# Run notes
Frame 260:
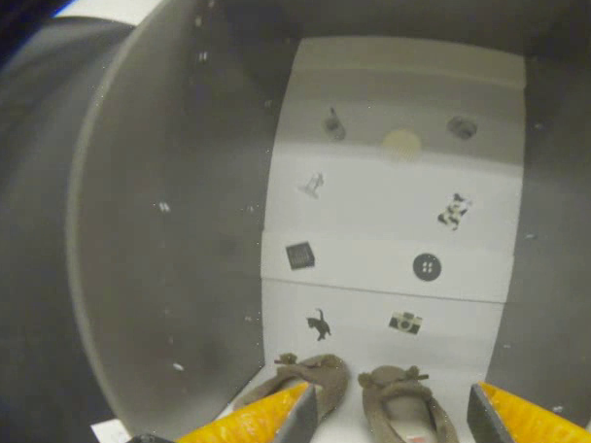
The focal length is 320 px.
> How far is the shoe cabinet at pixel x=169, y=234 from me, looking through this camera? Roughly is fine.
Around 27 centimeters.
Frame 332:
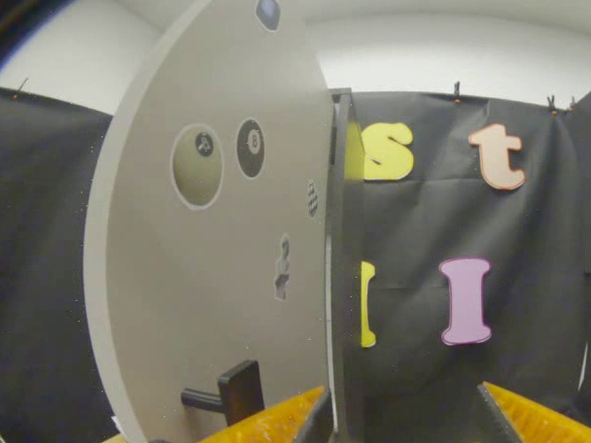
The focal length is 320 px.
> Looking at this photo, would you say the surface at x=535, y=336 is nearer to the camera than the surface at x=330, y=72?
Yes.
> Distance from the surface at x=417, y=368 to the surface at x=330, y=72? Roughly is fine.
Around 137 centimeters.
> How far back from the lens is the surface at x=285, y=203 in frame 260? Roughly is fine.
Around 45 centimeters.
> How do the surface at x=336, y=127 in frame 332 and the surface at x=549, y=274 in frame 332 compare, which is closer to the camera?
The surface at x=336, y=127 in frame 332.
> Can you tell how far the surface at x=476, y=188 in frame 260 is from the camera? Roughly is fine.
Around 37 centimeters.
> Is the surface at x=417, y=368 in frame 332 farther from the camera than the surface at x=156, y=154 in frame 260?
Yes.
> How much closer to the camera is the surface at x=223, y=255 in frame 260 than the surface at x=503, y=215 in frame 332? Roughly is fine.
47 centimeters.
